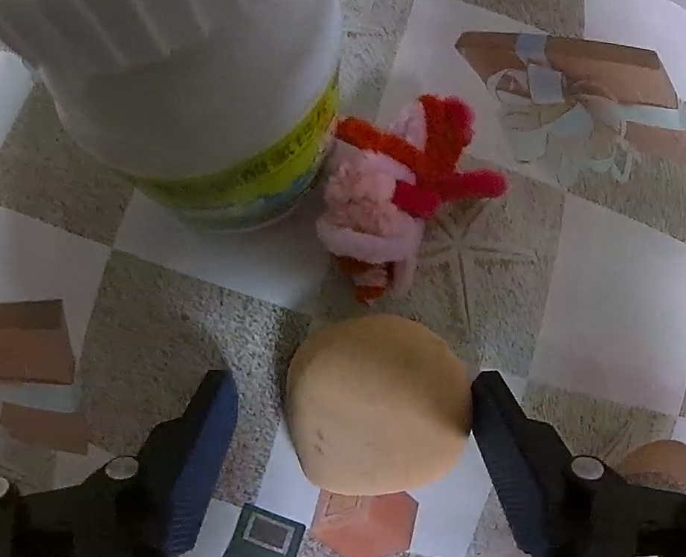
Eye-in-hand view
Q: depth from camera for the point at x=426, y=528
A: Roughly 11.9 cm from the viewpoint.
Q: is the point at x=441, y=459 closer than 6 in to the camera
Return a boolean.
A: true
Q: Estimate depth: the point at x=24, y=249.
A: It's roughly 12.6 cm from the lens.
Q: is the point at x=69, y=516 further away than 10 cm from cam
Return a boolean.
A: false
